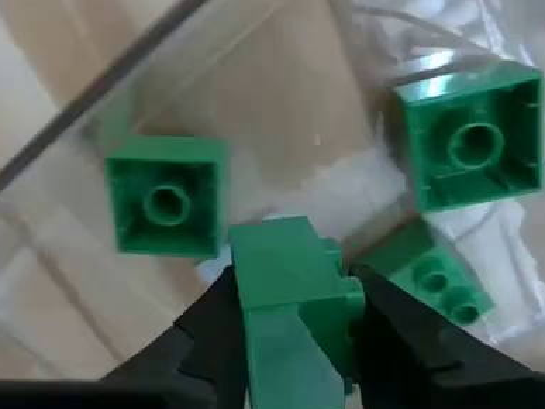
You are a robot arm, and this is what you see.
Where along the depth axis is the spot at pixel <2, 217>, counting from the camera? Use a full sentence.
Looking through the camera, the spot at pixel <2, 217> is about 17.2 cm away.
Say which is more distant from the camera: the spot at pixel <366, 3> or the green block seen at <285, 325>. Use a full sentence.
Given the spot at pixel <366, 3> and the green block seen at <285, 325>, the farther one from the lens is the spot at pixel <366, 3>.
Give me the direct distance from the green block seen at <285, 325> to the spot at pixel <393, 143>. Use a full sentence.
The distance separating the green block seen at <285, 325> and the spot at pixel <393, 143> is roughly 8.6 cm.
How far from the camera would you say the spot at pixel <237, 371> is? Use a full sentence.
Along the camera's viewing axis, the spot at pixel <237, 371> is 8.0 cm out.
farther from camera: the spot at pixel <393, 143> or the spot at pixel <511, 291>? Use a full sentence.
Of the spot at pixel <393, 143> and the spot at pixel <511, 291>, the one farther from the camera is the spot at pixel <511, 291>.
From where this photo was taken, how far away is the spot at pixel <134, 279>? Use a full sentence.
In camera coordinates, the spot at pixel <134, 279> has a depth of 18.2 cm.
What's the distance to the spot at pixel <473, 210> from the camera position? Use a full sentence.
Seen from the camera, the spot at pixel <473, 210> lies at a depth of 15.9 cm.
